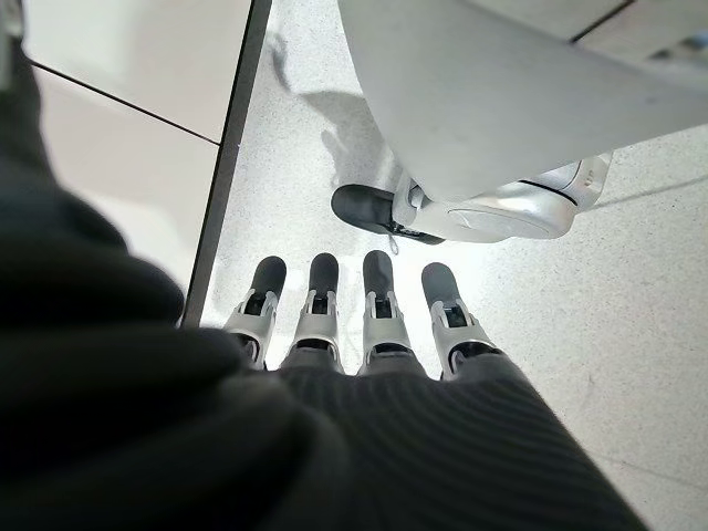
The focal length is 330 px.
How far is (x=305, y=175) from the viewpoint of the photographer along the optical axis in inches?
21.22

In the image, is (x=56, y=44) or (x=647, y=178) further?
(x=647, y=178)

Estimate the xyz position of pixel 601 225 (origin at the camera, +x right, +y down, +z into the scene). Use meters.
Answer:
(0.398, -0.062, 0.470)

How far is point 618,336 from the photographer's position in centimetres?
47.9

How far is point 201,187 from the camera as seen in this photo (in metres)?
0.46

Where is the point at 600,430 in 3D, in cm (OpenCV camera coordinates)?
(42.2, 24.8, 49.6)

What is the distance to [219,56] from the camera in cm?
41.5

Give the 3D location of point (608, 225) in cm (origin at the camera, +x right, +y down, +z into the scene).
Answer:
(40.8, -6.2, 46.8)

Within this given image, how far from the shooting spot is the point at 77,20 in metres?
0.26

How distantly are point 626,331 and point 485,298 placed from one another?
200 mm

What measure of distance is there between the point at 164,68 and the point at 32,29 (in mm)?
128

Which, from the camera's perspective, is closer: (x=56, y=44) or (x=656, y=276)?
(x=56, y=44)

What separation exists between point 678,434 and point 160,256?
0.79 m

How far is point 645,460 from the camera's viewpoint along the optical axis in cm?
48.4

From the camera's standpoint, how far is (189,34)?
0.36 meters

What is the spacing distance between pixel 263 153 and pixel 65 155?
1.007 feet

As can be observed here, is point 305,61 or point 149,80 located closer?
point 149,80

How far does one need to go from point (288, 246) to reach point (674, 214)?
562 millimetres

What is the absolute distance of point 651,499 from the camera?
0.48m

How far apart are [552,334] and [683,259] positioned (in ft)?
0.66

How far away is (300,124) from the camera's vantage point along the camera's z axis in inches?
20.94
